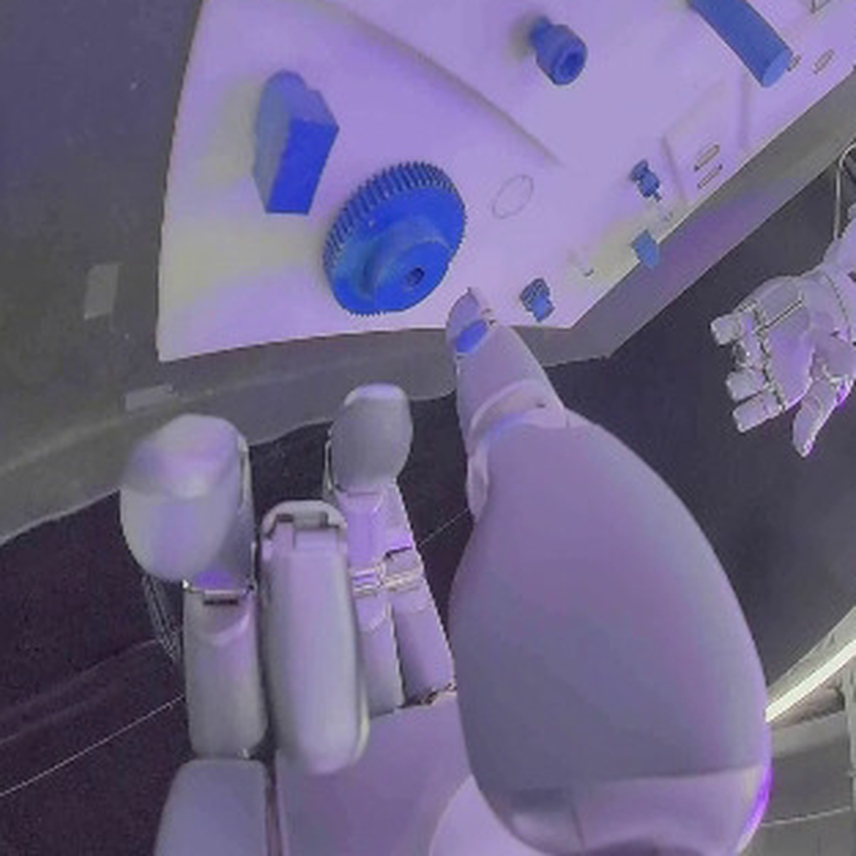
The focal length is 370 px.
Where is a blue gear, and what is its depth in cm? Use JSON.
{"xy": [397, 236], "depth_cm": 11.6}
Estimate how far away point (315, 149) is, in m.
0.065
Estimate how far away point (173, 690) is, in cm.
46.0
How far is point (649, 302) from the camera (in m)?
0.518
